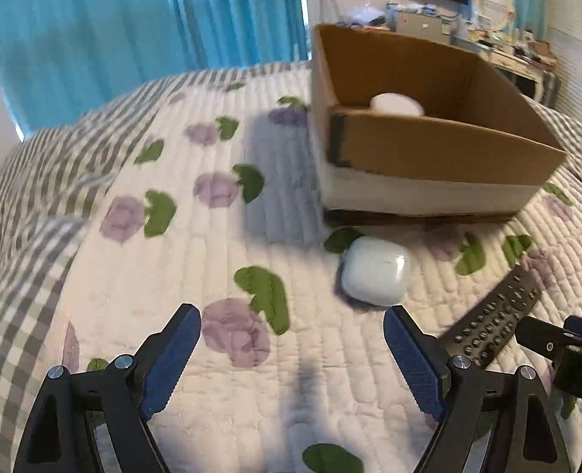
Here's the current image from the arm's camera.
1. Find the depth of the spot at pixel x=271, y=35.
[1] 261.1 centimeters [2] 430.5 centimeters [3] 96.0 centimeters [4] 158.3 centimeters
4
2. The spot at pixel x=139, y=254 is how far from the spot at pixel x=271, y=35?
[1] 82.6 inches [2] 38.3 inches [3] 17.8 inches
1
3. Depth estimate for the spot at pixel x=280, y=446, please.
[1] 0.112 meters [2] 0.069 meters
1
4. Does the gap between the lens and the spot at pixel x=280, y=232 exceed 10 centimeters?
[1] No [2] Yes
2
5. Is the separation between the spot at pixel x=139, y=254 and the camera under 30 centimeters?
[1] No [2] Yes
2
